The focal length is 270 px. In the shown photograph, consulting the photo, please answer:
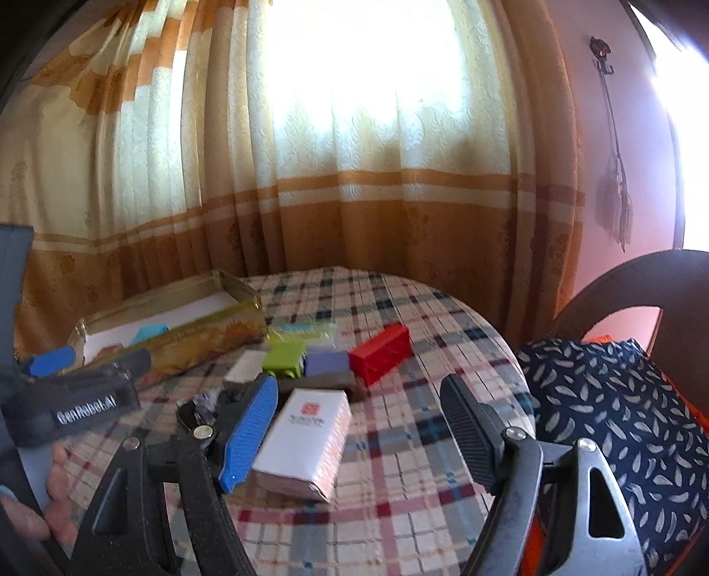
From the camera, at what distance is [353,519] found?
115 millimetres

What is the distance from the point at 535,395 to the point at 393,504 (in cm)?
25.8

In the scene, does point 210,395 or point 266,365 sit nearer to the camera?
point 210,395

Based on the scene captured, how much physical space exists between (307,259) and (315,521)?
58.9 centimetres

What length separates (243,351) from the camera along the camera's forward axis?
11.68 inches

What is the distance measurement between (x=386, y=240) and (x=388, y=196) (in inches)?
3.89

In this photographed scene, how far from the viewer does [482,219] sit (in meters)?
0.496

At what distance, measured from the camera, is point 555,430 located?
0.711 feet

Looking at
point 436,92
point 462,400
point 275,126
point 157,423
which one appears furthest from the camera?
point 275,126

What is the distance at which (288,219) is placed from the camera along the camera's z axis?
60.0cm

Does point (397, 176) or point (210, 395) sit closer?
point (210, 395)

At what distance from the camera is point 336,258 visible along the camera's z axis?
653mm

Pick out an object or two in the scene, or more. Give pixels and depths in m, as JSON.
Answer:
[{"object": "white carton", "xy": [306, 443], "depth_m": 0.148}]

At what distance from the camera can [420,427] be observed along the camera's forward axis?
0.575 feet

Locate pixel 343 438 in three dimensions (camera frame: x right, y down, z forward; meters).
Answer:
(-0.010, 0.092, 0.173)

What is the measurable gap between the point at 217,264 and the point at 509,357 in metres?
0.754

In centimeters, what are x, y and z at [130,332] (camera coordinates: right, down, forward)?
(-36.0, 4.2, 31.8)

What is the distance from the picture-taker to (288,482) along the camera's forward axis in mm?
126
